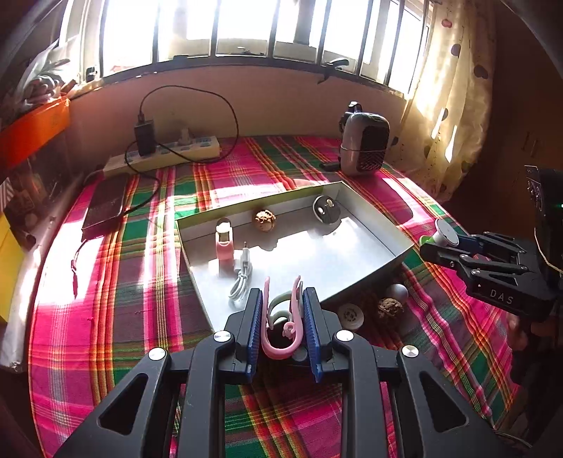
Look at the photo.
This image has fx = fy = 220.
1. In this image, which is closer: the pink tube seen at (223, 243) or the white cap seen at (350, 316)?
the white cap
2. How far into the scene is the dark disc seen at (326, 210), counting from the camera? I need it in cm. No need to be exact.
29 cm
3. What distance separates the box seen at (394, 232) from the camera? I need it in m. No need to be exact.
0.26 m
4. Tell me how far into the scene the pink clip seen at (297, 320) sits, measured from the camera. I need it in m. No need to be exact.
0.11 m
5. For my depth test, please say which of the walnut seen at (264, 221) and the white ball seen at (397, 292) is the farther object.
the walnut
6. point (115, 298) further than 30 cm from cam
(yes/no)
no
